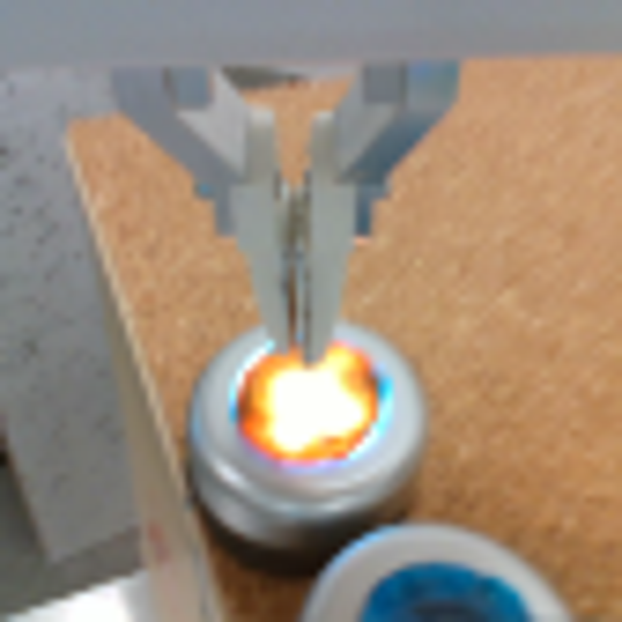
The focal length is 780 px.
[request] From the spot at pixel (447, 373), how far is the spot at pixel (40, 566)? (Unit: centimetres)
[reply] 149.5cm.
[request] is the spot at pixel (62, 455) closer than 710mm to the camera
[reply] Nope.
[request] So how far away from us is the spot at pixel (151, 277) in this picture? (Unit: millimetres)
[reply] 300mm.
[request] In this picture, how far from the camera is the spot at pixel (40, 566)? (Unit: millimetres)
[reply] 1559mm.
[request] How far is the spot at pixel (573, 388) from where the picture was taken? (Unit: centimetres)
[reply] 27.4cm.
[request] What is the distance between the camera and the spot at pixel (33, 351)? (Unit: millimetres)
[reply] 1216mm.
